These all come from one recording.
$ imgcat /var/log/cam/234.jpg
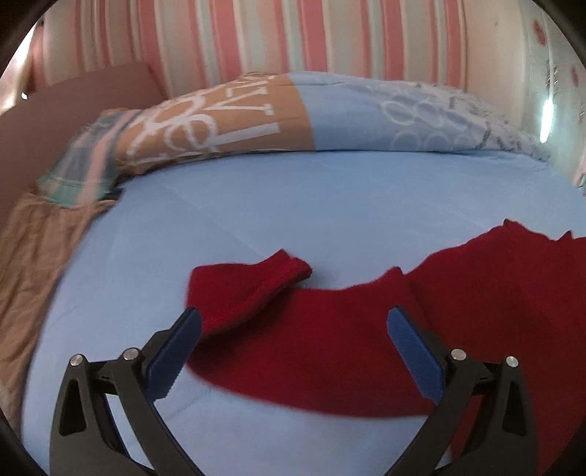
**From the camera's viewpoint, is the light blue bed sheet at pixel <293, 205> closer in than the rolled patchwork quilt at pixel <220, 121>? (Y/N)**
Y.

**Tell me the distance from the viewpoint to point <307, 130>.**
About 0.475 meters.

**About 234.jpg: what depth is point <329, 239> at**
About 0.298 meters.

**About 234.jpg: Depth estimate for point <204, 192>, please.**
About 0.429 meters.

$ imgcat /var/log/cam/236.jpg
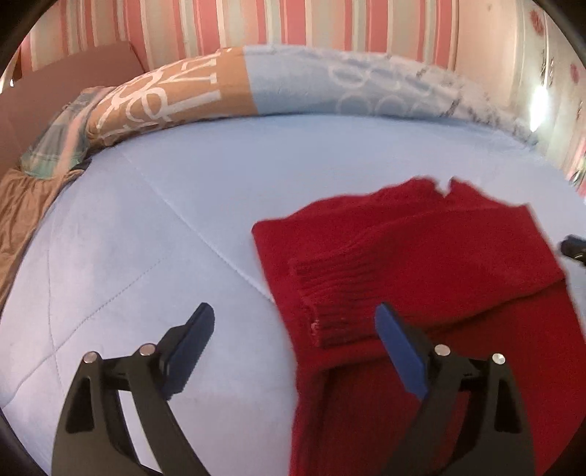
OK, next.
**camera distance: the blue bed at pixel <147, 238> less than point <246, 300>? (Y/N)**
N.

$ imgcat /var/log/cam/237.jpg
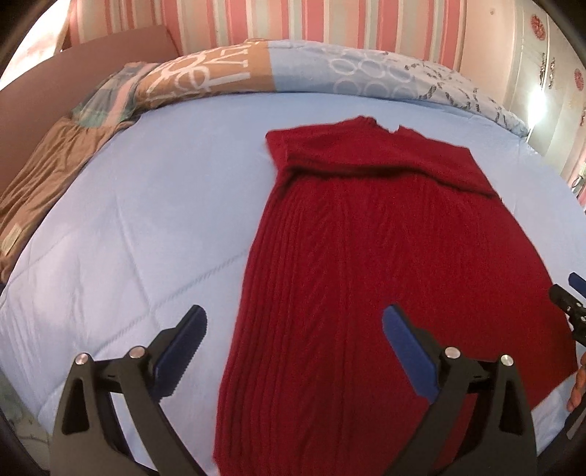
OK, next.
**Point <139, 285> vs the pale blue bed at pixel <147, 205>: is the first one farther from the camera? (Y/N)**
N.

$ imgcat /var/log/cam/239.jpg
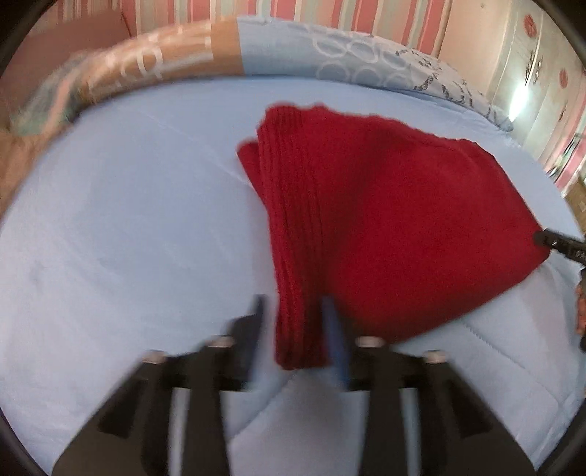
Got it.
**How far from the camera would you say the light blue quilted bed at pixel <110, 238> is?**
About 0.164 meters.

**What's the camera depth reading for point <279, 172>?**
About 0.164 meters.

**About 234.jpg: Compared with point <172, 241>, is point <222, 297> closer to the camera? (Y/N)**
Y.

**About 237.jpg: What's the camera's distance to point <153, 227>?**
About 0.252 meters.

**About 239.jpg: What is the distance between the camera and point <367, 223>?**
About 0.158 meters.

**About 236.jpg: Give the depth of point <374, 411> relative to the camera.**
About 0.108 meters.

